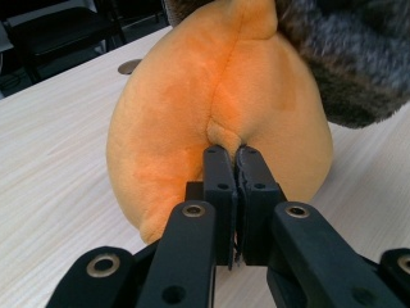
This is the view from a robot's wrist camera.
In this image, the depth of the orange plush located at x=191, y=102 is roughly 102 mm.
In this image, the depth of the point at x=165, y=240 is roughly 61 mm.
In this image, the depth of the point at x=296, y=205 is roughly 73 mm.
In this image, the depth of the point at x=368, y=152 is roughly 241 mm.
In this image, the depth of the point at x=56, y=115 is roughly 333 mm.
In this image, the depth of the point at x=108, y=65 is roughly 423 mm.
